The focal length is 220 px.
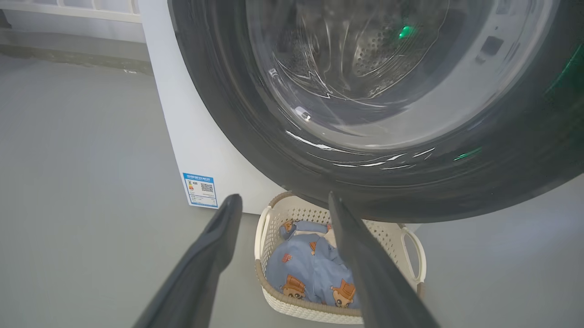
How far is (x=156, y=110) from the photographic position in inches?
34.82

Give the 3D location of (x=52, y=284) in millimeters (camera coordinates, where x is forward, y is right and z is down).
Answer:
(414, -460, 241)

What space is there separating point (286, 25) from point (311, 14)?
0.039 metres

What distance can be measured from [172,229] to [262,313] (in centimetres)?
27.9

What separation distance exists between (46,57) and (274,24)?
4.521ft

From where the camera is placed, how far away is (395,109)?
380 mm

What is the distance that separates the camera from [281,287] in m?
0.423

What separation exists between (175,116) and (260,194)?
0.237 m

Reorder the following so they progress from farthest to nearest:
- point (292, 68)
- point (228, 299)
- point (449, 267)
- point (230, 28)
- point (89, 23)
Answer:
point (89, 23) → point (449, 267) → point (228, 299) → point (292, 68) → point (230, 28)

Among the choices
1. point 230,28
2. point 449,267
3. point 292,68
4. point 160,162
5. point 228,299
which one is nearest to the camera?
point 230,28

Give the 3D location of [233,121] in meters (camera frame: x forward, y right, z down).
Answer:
(0.359, -0.089, -0.059)

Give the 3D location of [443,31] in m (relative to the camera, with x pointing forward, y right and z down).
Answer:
(0.303, 0.208, -0.175)

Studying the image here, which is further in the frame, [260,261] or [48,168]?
[48,168]

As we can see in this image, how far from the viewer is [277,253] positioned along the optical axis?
47.1 cm

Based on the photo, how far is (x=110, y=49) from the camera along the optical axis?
3.635 feet

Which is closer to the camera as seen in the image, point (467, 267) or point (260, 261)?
point (260, 261)

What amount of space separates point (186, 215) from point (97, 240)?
187 millimetres

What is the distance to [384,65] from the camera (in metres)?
0.357

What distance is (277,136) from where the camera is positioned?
0.370 meters

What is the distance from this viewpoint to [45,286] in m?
0.408

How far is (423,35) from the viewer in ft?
1.044

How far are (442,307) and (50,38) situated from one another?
189.7 cm

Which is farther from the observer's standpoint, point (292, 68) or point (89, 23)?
point (89, 23)
